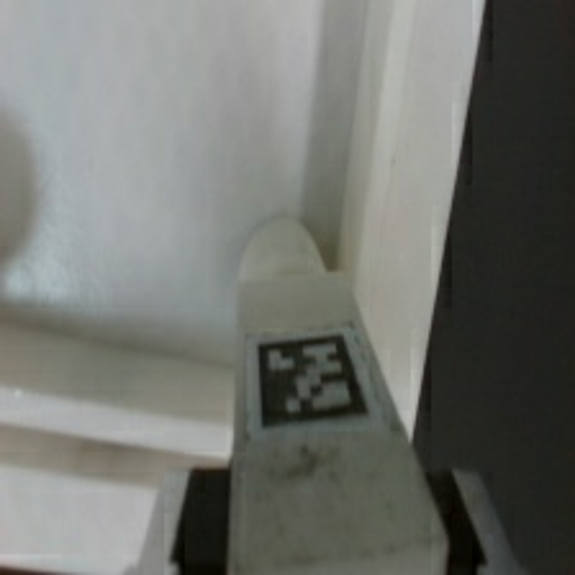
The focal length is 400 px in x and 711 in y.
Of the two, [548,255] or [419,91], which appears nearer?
[419,91]

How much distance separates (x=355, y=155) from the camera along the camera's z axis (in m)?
0.137

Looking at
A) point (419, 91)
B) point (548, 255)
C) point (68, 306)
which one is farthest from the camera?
point (548, 255)

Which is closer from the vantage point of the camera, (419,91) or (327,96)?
(419,91)

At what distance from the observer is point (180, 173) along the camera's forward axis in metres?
0.138

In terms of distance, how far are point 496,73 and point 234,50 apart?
0.095m

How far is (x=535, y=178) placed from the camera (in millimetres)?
159

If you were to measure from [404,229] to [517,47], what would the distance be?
0.219ft

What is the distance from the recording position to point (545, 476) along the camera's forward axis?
0.604 feet

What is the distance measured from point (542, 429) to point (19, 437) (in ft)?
0.660

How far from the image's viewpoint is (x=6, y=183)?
5.16 inches

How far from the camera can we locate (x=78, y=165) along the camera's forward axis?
133 mm

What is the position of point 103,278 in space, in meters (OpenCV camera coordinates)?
(-0.064, -0.001, 0.140)

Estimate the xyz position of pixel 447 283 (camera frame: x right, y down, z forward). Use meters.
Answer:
(0.062, 0.000, 0.161)

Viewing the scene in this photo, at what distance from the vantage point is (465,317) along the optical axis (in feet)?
0.540

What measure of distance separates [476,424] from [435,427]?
19 mm

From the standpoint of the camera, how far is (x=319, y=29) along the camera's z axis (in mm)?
136

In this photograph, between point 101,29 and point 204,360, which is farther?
point 204,360

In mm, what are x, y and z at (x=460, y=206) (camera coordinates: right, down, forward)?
(65, -17, 156)

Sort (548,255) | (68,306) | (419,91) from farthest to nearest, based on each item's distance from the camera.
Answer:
(548,255) → (68,306) → (419,91)

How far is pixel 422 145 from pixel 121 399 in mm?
103

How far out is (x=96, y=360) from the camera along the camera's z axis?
138 millimetres

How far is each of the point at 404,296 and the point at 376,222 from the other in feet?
0.056
